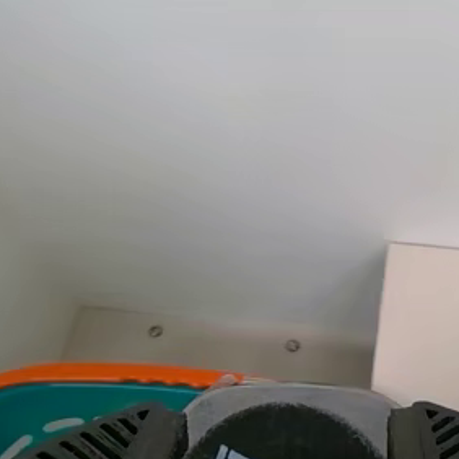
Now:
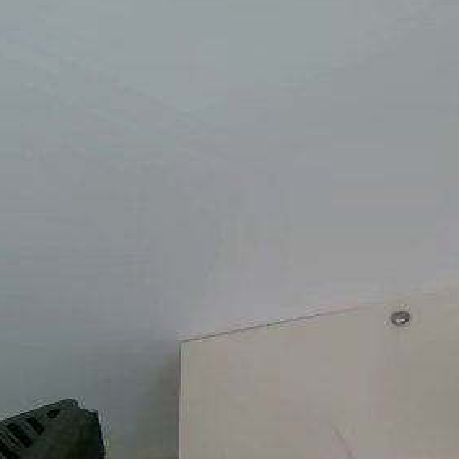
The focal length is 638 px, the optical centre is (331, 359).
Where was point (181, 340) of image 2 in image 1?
[389, 241]
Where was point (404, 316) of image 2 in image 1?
out of view
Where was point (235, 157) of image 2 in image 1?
out of view
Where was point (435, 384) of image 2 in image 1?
out of view
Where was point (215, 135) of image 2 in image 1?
out of view
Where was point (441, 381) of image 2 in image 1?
out of view
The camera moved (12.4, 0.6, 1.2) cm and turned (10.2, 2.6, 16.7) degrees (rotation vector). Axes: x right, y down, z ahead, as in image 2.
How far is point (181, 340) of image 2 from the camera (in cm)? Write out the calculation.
Match in image 1: (389, 241)
Lens distortion: small
Corrected for the turn = (389, 241) rotated by (-10.2, -2.6, -16.7) degrees = (340, 347)
Shift in x = 340 − 181 = 159 px
Pixels from centre = 340 − 331 = 9 px
Depth = (focal length × move right − pixels from centre × move ahead) ÷ shift = (638 × 12.4 − 9 × 1.2) ÷ 159 = (7911.2 − 10.8) ÷ 159 = 7900.4 ÷ 159 = 49.7 cm
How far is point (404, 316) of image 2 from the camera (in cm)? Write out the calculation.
Match in image 1: out of view, so can't triangulate
Depth by eye ≈ 47.4 cm
